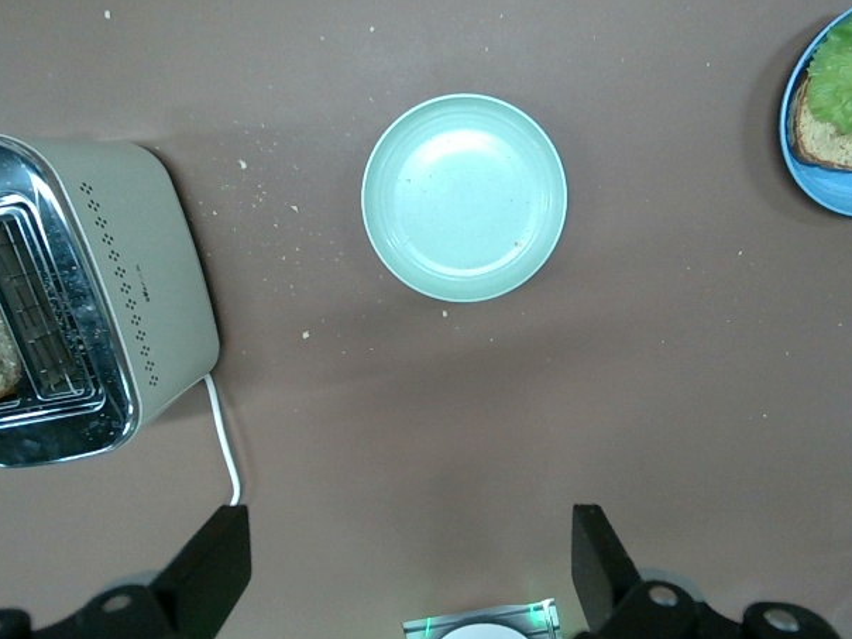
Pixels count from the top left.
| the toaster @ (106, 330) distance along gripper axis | 242 millimetres. |
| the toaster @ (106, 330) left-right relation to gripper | Left. |
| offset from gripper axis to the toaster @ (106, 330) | Left by 244 millimetres / up by 25 millimetres. |
